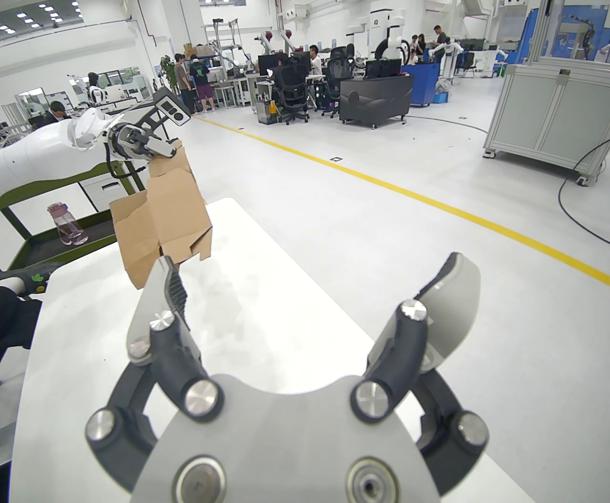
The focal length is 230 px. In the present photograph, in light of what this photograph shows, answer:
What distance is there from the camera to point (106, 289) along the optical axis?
53.7cm

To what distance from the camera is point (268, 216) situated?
1.868 meters

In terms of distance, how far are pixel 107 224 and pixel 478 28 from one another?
8531 mm

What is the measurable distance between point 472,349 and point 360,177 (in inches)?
70.44

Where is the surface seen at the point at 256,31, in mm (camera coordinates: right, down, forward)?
(-1161, -5681, 5966)

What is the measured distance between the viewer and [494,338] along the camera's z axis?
919 mm

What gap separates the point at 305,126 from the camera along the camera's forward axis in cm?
395.6

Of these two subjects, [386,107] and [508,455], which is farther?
[386,107]

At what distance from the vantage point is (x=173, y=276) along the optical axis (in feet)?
0.328

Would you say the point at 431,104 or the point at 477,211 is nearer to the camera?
the point at 477,211

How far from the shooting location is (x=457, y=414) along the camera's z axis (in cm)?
6.1

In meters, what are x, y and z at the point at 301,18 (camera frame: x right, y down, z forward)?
(0.089, -6.159, 6.042)

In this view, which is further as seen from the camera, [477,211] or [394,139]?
[394,139]

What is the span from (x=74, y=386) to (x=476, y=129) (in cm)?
454.2

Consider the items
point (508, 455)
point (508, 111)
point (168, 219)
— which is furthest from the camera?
point (508, 111)

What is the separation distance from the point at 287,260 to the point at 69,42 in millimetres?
7111

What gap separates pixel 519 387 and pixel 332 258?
101.7 centimetres

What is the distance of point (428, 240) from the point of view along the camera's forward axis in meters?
1.469

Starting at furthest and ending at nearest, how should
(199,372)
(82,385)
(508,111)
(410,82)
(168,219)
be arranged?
(410,82)
(508,111)
(82,385)
(168,219)
(199,372)

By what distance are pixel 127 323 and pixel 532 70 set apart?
2934 millimetres

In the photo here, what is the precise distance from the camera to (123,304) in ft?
1.635

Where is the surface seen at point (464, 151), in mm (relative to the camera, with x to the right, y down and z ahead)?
(2027, -1056, 2662)

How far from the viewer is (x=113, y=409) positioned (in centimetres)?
6.0
